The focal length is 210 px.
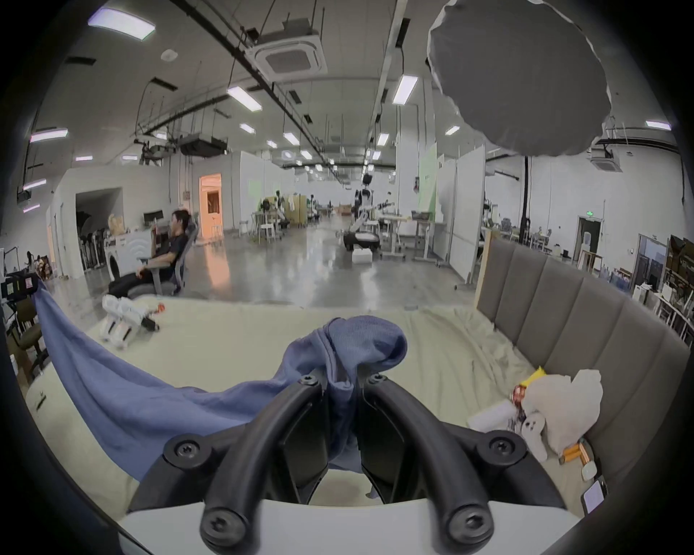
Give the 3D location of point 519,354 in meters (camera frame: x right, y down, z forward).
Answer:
(0.593, 0.262, 0.510)

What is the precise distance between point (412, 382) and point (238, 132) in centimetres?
829.0

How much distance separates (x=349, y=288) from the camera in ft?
7.693

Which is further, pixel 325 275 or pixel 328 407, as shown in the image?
pixel 325 275

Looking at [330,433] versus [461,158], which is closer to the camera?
[330,433]

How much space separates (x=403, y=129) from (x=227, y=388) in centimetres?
645.1

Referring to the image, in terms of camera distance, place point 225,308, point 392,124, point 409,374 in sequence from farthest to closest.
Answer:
point 392,124
point 225,308
point 409,374

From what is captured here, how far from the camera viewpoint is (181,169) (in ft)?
15.991

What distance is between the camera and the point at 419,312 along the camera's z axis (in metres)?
0.850

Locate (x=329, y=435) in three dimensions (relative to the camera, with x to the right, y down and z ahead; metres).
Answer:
(-0.008, 0.074, 0.077)

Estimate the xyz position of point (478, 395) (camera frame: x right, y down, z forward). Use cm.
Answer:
(34.1, 30.6, 41.0)

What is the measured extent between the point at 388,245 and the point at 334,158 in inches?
184.67

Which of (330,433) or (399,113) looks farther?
(399,113)

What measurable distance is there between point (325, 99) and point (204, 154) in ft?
14.377

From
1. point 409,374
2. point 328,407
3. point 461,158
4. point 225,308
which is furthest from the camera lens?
point 461,158

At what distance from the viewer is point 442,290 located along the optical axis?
2.299 metres

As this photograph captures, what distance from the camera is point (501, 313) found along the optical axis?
0.658 meters

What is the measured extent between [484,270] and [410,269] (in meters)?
2.288

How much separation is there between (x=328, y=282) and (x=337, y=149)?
20.489 ft

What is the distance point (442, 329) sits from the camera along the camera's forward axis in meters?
0.709

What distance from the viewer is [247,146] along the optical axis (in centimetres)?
581.1

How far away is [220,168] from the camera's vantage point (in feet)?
17.888

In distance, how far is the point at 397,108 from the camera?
4.545 m
